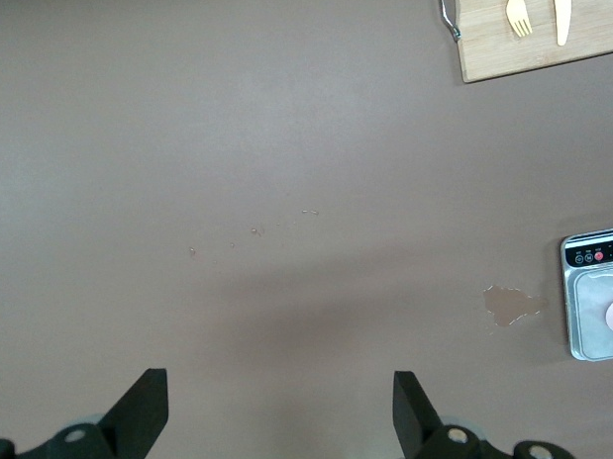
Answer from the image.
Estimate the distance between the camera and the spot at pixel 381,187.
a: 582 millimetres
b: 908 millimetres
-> a
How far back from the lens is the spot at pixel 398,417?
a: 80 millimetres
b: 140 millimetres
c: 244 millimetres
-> b
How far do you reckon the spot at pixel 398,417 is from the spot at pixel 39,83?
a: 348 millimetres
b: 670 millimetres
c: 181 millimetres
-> b
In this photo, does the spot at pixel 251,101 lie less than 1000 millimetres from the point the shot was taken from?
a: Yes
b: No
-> a
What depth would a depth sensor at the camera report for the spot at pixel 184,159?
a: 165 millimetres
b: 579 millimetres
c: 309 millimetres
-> b
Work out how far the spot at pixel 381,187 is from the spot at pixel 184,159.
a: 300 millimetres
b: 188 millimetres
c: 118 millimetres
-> a
